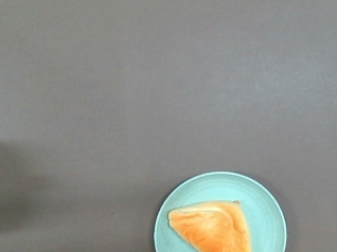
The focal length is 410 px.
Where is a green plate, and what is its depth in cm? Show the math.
Pixel: (258, 244)
Opposite edges: (154, 235), (285, 235)
Size in pixels = 285 - 154 = 131 px
Actual size ~ 19.9 cm
Distance = focal length * actual size / size in pixels = 410 * 19.9 / 131 = 62.3 cm
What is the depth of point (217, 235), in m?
0.593
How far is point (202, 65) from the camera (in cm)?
60.2
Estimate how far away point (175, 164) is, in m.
0.619
